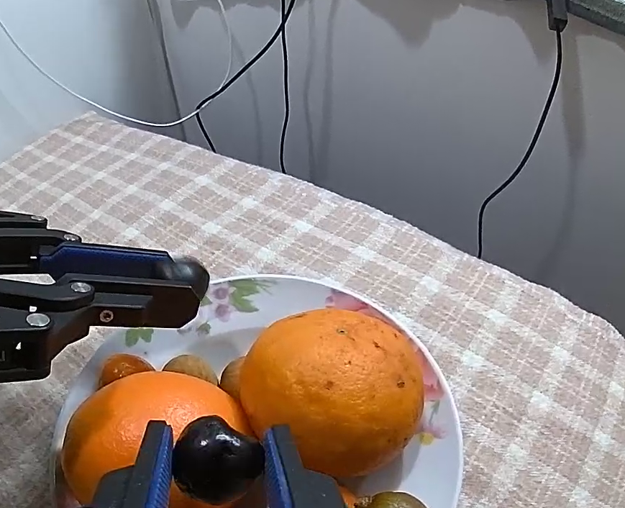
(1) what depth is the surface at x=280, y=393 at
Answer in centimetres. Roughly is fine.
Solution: It's 15 cm away.
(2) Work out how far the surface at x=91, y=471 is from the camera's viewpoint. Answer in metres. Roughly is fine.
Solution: 0.12 m, roughly.
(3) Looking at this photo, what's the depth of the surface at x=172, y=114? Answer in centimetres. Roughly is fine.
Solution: That's 64 cm.
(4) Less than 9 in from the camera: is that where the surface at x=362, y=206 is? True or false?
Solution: False.
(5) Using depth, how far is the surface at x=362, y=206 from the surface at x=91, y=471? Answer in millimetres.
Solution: 268 mm or so.
